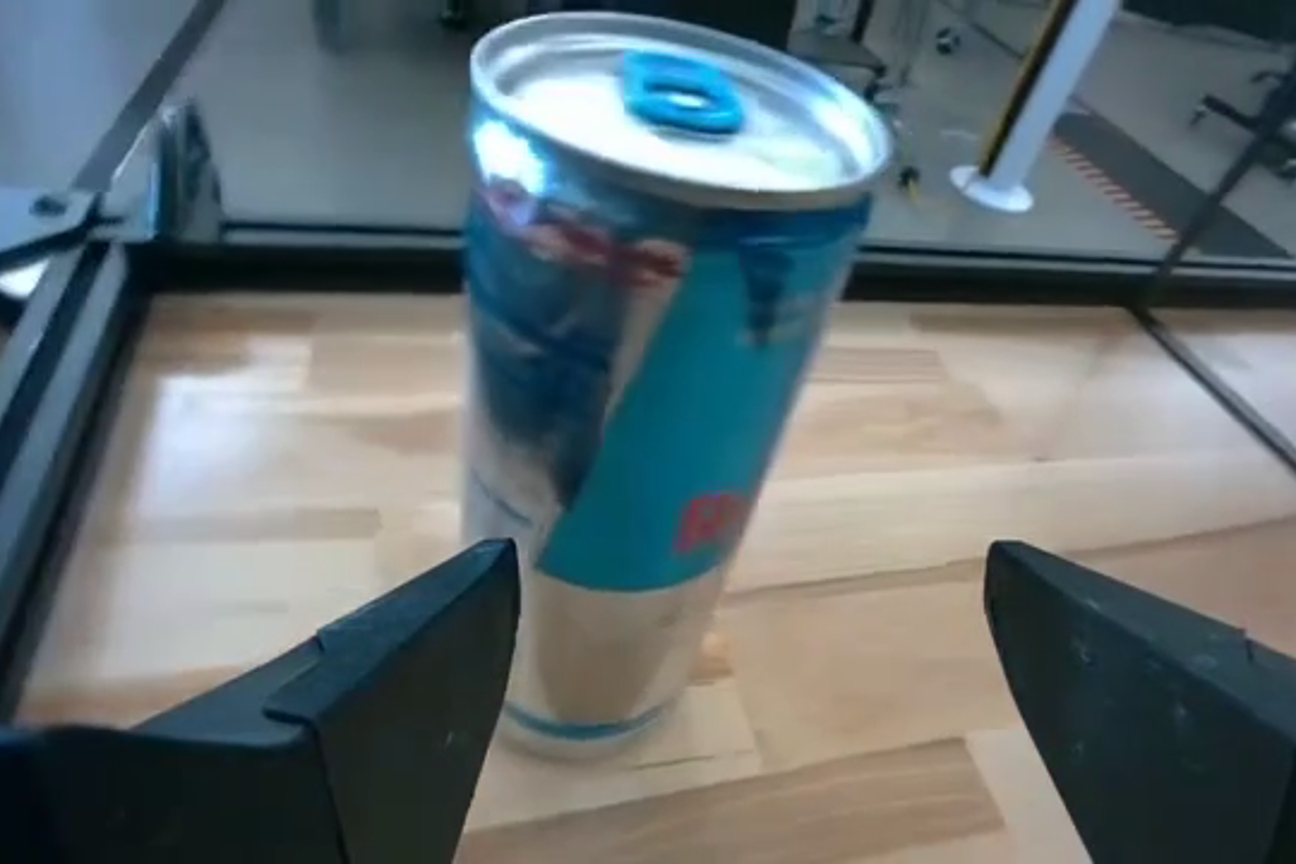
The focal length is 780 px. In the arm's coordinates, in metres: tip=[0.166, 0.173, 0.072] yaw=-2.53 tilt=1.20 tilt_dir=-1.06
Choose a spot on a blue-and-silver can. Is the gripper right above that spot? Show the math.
Blue-and-silver can: at (646, 361)
Where the gripper would land: (647, 812)
Offset right in the picture ≈ -0.021 m
Offset up in the picture ≈ 0.011 m
Picture right, in the arm's axes = (cos(yaw), sin(yaw)) = (cos(-2.53), sin(-2.53)) = (-0.819, -0.574)
Picture up, in the arm's axes = (-sin(yaw), cos(yaw)) = (0.574, -0.819)
Move = offset right * picture right + offset up * picture up = -0.021 * (-0.819, -0.574) + 0.011 * (0.574, -0.819) = (0.024, 0.003) m
Target = tip + move = (0.166, 0.173) + (0.024, 0.003) = (0.190, 0.176) m
Distance to move = sqrt(0.024^2 + 0.003^2) = 0.024 m
Lined up (within 0.02 m)? 0.024 >= 0.02, so no
